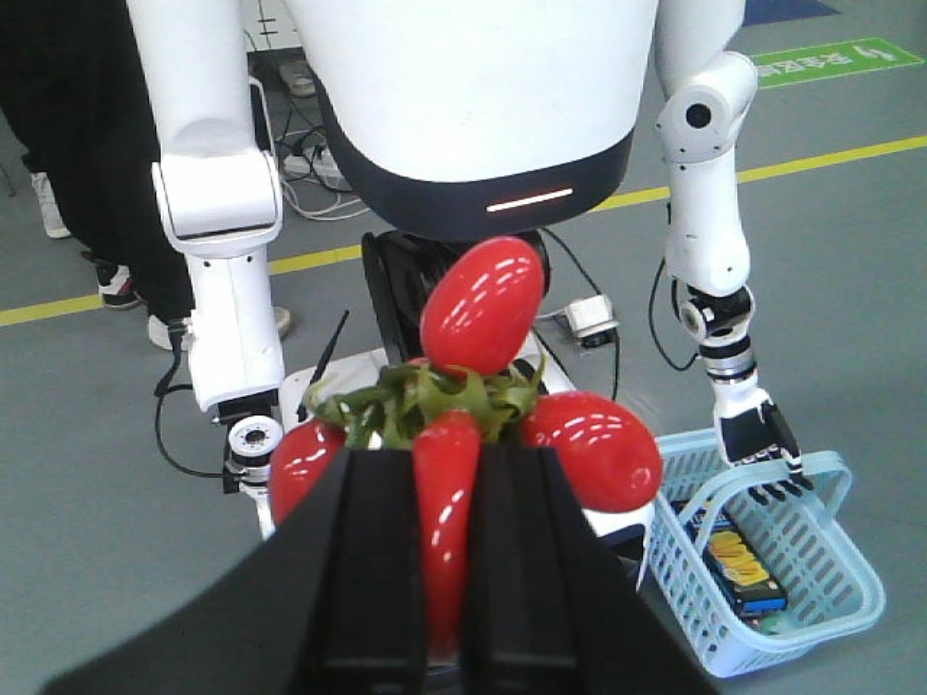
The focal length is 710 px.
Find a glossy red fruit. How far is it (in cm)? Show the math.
Location: (606, 449)
Edges: (549, 395), (647, 501)
Size in pixels = √((647 − 549)² + (501 − 395)²) = 144 px
Actual size ≈ 2.9 cm
Depth = focal length × actual size / size in pixels = 710 × 2.9 / 144 = 14.3 cm
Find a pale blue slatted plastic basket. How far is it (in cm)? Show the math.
Location: (835, 590)
Edges: (652, 570), (833, 519)
Size in pixels = √((833 − 652)² + (570 − 519)²) = 188 px
Actual size ≈ 25.9 cm
Depth = focal length × actual size / size in pixels = 710 × 25.9 / 188 = 97.8 cm
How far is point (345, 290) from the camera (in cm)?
181.0
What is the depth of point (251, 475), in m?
0.790
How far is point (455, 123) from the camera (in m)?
0.532
